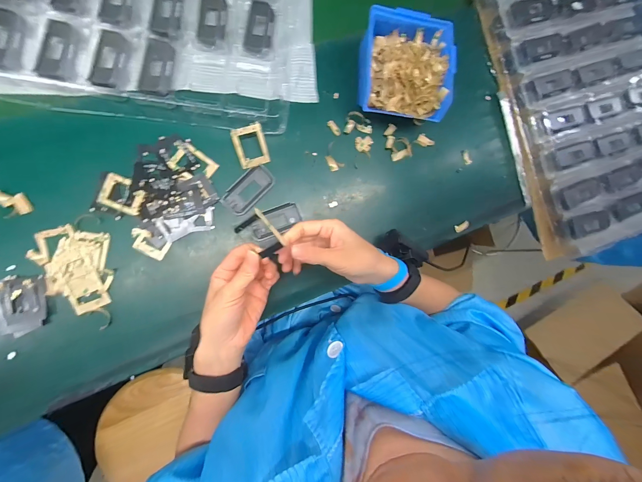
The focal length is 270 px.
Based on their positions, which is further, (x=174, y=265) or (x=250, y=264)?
(x=174, y=265)

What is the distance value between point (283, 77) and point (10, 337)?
0.484 metres

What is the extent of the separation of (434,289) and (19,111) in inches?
23.46

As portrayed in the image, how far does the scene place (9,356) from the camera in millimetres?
334

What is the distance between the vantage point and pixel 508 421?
0.689ft

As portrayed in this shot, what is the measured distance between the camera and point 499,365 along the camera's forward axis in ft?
0.833

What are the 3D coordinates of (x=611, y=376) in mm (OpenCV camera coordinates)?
(1065, 496, 1000)

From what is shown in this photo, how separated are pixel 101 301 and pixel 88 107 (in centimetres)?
25.1

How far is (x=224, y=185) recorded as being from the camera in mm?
377

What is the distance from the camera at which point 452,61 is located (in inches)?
15.22

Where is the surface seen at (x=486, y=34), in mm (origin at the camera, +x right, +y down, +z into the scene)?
(282, -352, 464)

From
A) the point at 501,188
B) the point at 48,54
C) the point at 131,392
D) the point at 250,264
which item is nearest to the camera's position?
the point at 250,264

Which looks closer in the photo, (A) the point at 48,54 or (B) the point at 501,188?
(A) the point at 48,54

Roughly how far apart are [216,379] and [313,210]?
24.7 cm

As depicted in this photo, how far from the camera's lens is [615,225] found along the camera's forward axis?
1.544ft

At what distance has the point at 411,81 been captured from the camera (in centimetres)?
38.0

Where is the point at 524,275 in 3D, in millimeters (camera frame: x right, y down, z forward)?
(926, 156, 1241)

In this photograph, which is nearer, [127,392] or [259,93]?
[259,93]

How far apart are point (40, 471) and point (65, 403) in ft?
0.828

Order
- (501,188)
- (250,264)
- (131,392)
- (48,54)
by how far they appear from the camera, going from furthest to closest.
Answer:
1. (131,392)
2. (501,188)
3. (48,54)
4. (250,264)

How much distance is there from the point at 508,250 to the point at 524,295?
33.2 cm

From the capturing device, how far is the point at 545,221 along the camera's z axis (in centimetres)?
47.3

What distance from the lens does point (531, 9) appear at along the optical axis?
0.441m
